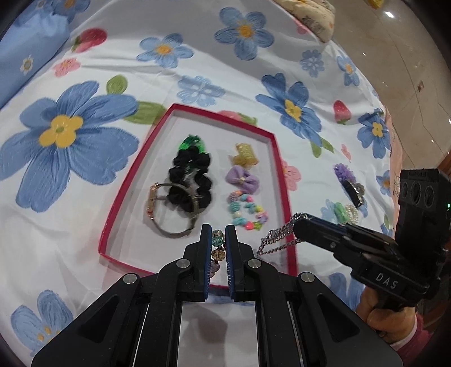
Starting from the centre of the picture, which direction leads toward the red-rimmed tray @ (132,242), right or left?
=> left
In a left-to-right mirrored copy of this picture, which half holds the part of the red-rimmed tray @ (132,242): left or right?
=> right
